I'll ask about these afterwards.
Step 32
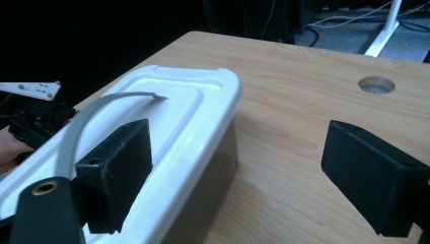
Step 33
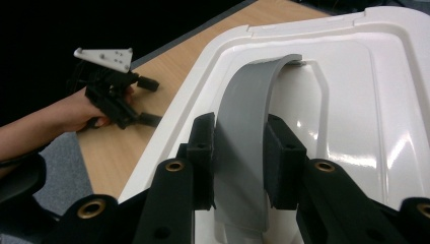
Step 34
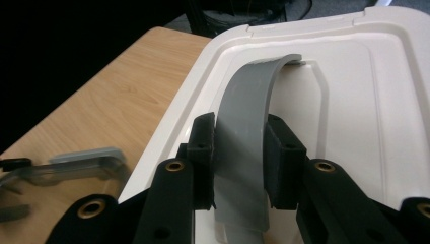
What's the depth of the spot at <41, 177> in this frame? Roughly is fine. roughly 22 cm
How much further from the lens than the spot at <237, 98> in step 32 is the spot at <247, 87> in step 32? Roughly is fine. roughly 21 cm
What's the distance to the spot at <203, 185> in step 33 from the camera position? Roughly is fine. roughly 8 cm
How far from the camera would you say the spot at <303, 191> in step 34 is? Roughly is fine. roughly 8 cm
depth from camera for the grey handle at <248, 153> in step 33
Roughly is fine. roughly 9 cm
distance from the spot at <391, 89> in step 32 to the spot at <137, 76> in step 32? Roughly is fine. roughly 39 cm
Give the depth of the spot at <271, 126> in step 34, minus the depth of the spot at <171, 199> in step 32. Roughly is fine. -6 cm
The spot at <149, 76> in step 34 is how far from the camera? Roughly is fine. roughly 47 cm
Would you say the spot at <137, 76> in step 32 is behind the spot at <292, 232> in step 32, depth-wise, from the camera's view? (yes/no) yes
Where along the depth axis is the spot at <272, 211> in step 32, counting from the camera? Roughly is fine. roughly 26 cm
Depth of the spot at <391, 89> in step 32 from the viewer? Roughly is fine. roughly 36 cm
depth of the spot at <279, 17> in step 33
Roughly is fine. roughly 54 cm
